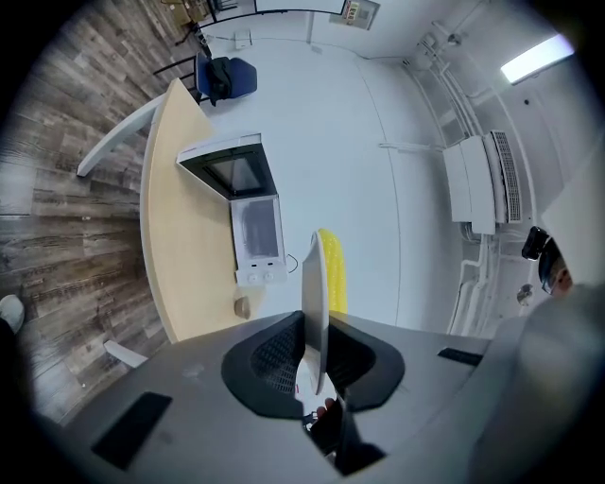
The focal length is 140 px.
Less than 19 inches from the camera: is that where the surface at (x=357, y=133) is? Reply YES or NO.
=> NO
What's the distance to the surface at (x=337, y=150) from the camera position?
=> Approx. 1105 millimetres
